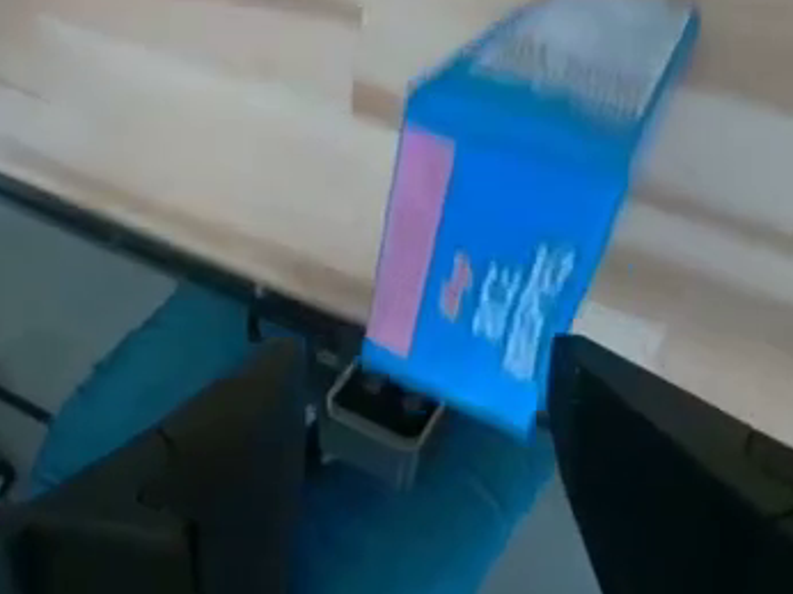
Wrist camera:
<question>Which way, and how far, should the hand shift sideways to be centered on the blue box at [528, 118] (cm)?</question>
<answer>2.0 centimeters right</answer>
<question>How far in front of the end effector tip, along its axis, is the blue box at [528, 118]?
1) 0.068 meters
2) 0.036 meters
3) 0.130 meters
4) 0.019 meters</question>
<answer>2</answer>
